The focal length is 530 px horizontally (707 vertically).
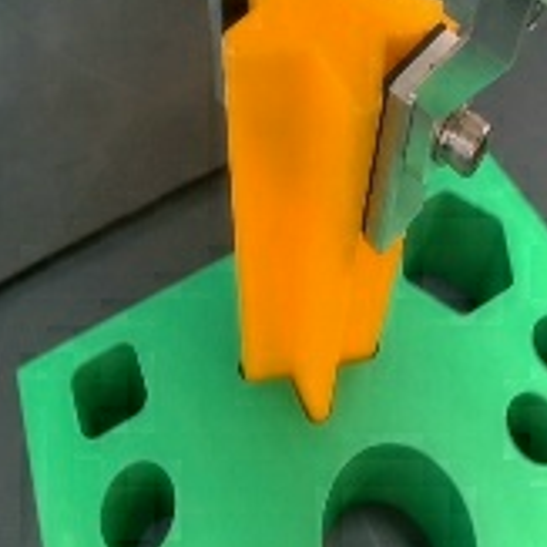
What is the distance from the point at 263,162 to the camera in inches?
5.32

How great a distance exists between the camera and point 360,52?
0.373 ft

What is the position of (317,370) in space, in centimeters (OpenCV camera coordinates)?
(1.5, 2.4, 17.6)

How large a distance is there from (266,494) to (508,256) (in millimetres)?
132

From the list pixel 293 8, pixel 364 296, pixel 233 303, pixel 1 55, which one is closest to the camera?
pixel 293 8

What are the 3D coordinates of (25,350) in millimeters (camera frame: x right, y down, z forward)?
(-130, 30, 277)

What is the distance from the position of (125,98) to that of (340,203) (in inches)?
8.10

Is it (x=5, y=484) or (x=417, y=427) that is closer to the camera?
(x=417, y=427)

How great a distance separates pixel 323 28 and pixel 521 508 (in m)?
0.144

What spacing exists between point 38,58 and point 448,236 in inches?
8.98

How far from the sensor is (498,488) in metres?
0.187

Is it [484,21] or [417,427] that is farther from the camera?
[417,427]

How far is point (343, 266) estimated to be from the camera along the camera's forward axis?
5.73 inches

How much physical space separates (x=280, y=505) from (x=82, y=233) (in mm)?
175

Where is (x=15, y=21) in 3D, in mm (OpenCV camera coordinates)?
(-137, -100, 274)

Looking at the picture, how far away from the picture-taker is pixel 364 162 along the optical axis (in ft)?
0.396

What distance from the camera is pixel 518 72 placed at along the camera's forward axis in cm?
36.9

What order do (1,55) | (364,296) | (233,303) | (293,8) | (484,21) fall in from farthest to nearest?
(1,55) > (233,303) > (364,296) > (293,8) > (484,21)

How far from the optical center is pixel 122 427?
0.202 meters

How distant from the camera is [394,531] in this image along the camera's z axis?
0.751 ft

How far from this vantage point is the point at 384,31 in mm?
116

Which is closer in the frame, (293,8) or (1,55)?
(293,8)

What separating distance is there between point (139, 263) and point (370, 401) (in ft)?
0.511
